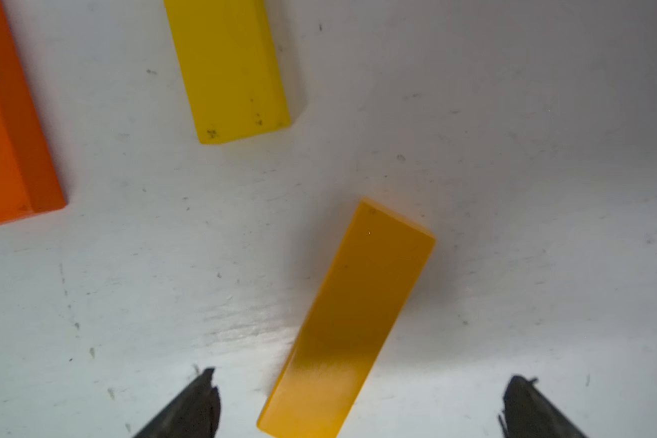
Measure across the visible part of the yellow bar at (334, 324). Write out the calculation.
True size ≈ 2.8 cm
Opposite edges: (309, 312), (381, 347)
Apparent size = √((381 - 309)² + (347 - 312)²) = 80 px
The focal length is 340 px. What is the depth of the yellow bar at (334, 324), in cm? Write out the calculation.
Depth = focal length × true size / apparent size = 340 × 2.8 / 80 = 11.9 cm
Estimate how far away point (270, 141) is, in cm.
12.6
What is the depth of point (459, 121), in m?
0.125
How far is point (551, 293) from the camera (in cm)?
13.2
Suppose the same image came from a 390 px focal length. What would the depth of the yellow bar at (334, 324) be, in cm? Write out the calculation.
Depth = focal length × true size / apparent size = 390 × 2.8 / 80 = 13.7 cm
